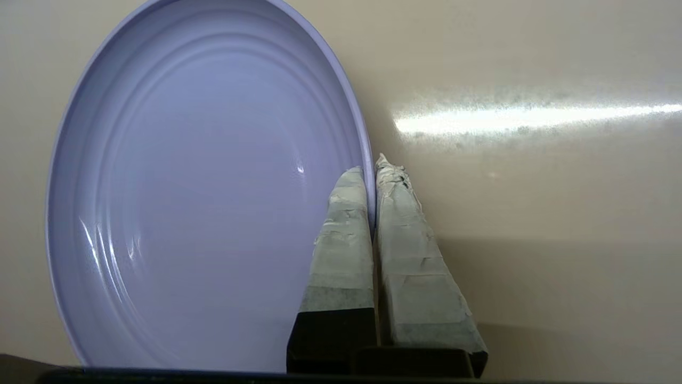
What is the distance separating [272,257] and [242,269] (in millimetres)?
18

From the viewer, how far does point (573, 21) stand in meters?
0.141

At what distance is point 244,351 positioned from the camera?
0.161 meters

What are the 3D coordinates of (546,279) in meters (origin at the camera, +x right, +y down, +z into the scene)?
(0.088, 0.037, 0.144)

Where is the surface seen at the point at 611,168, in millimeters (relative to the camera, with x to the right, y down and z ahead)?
(110, -10, 137)

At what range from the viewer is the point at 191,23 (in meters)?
0.163

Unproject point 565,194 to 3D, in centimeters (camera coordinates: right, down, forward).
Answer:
(9.5, 0.1, 14.2)

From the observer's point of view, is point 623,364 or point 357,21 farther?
point 357,21

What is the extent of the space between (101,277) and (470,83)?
0.706 ft

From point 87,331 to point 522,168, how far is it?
0.229 m

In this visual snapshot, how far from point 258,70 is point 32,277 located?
0.819ft

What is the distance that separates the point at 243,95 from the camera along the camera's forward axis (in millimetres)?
163

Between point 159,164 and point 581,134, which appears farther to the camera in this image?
point 159,164

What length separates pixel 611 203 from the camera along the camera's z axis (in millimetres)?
137

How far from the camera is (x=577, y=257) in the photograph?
14.1 centimetres

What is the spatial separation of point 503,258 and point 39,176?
1.041 feet

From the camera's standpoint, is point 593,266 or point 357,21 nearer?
point 593,266

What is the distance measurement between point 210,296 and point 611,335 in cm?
17.7

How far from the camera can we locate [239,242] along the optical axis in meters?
0.167

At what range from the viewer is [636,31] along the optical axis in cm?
13.4

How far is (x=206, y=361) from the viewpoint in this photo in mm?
167
